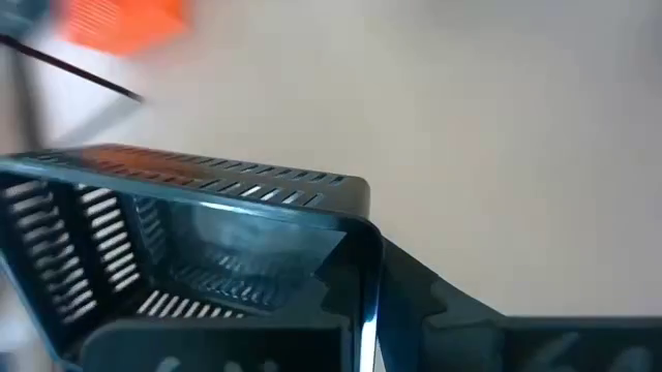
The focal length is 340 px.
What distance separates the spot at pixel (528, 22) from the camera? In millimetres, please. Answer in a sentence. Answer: Seen from the camera, the spot at pixel (528, 22) lies at a depth of 307 mm.
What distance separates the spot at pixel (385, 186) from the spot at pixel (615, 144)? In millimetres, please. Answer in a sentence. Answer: The distance from the spot at pixel (385, 186) to the spot at pixel (615, 144) is 194 mm.
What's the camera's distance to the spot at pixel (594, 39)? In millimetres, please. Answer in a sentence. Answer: As far as I can tell, the spot at pixel (594, 39) is 287 mm from the camera.
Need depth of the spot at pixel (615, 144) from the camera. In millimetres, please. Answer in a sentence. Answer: Looking through the camera, the spot at pixel (615, 144) is about 272 mm away.
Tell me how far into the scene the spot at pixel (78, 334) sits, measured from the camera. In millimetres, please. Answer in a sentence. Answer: In this image, the depth of the spot at pixel (78, 334) is roughly 164 mm.
